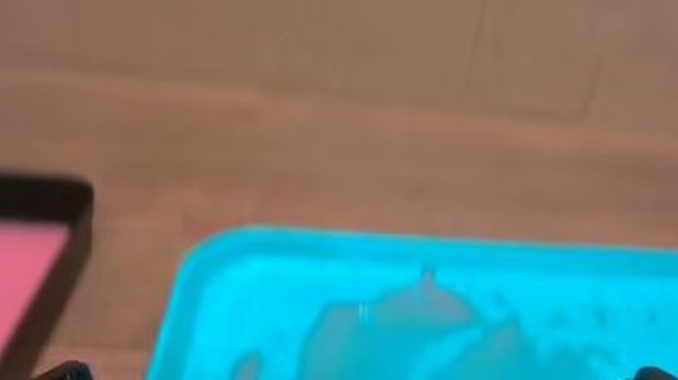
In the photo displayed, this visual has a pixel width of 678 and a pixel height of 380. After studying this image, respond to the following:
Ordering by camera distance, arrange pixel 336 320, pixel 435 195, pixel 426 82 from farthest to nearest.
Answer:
pixel 426 82 → pixel 435 195 → pixel 336 320

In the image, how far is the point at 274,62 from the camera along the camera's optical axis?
1.924ft

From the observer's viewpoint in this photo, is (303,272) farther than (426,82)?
No

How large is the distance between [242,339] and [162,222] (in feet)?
0.404

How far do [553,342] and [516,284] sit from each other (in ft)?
0.164

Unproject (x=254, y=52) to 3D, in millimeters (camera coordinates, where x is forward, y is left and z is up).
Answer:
(581, 89, 146)

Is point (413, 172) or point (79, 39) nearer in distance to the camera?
point (413, 172)

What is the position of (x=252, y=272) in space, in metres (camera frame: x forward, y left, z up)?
(0.338, 0.053, -0.051)

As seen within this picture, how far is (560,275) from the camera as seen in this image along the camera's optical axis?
36.8 cm

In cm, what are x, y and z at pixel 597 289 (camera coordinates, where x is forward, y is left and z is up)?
(36.0, -17.5, -6.8)

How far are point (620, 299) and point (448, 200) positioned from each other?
0.481ft

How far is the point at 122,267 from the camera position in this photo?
1.106ft

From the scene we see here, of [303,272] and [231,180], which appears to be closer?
[303,272]

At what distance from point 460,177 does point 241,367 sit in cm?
27.0

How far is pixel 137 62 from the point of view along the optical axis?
1.918ft

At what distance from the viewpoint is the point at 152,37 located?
0.571 metres

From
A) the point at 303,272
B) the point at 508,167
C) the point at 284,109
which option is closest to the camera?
the point at 303,272

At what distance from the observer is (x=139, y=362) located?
27.9 centimetres

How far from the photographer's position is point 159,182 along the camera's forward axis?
0.420 meters

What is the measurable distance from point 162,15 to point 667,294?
516 mm

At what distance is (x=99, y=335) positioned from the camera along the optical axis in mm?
291

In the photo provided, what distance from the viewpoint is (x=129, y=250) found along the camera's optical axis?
1.147 ft

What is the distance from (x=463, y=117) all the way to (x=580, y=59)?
148 mm
